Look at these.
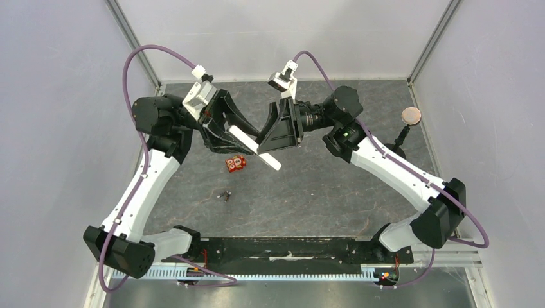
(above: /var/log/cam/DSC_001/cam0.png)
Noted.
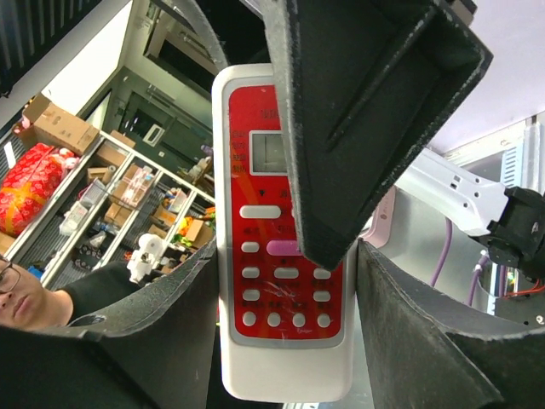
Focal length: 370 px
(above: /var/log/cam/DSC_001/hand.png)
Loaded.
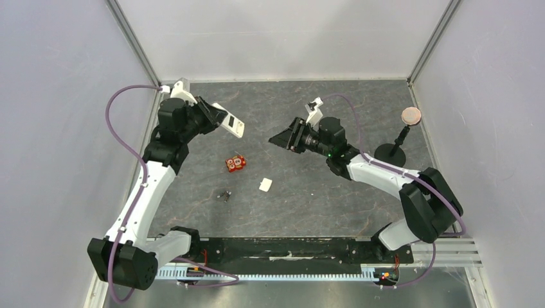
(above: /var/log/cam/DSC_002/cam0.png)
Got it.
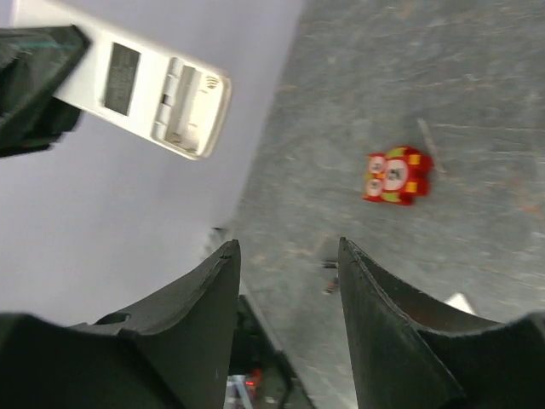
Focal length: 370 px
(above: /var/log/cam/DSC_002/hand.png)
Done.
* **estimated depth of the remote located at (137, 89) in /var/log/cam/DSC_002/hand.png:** 8.3 inches
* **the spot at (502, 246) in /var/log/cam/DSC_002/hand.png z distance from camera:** 10.2 inches
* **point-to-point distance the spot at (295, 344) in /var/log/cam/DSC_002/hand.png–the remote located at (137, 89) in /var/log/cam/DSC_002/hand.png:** 14.6 inches
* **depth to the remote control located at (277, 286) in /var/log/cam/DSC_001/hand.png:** 5.4 inches
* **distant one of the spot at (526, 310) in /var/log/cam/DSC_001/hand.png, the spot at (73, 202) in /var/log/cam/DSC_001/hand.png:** the spot at (73, 202) in /var/log/cam/DSC_001/hand.png
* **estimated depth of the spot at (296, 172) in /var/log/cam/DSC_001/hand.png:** 4.1 inches
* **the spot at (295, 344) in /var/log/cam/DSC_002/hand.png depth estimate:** 18.5 inches
